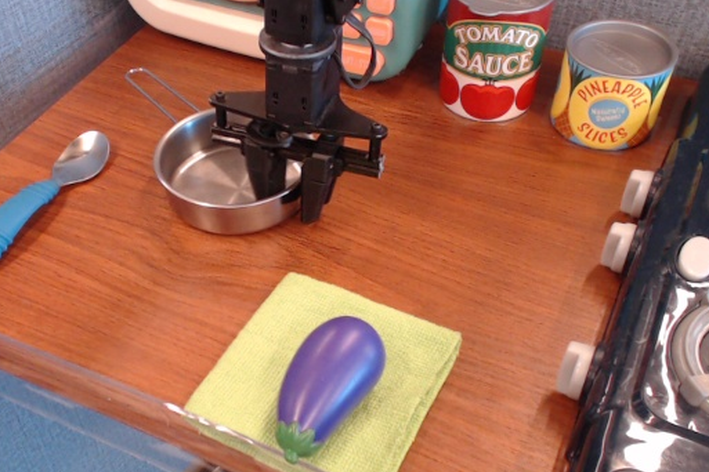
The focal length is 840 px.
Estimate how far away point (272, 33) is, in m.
0.432
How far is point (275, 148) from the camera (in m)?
0.484
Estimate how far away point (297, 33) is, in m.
0.426
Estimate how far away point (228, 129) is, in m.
0.488
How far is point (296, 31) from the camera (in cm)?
42.5
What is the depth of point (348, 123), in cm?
46.1
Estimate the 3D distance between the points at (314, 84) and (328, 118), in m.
0.027
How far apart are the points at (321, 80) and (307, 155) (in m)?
0.046
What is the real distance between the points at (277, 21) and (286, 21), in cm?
0.5
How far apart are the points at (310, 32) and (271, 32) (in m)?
0.022
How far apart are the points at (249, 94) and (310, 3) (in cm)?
8.3
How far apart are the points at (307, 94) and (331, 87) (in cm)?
3.0
